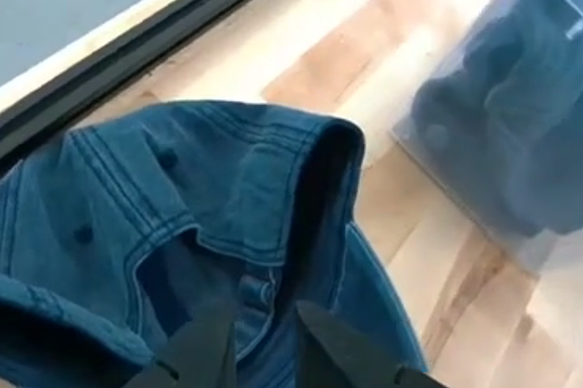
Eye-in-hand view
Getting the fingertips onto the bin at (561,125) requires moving 15.5 cm right, 1.9 cm up and 15.6 cm forward.
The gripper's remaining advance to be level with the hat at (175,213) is 12.7 cm.
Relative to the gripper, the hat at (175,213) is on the left.
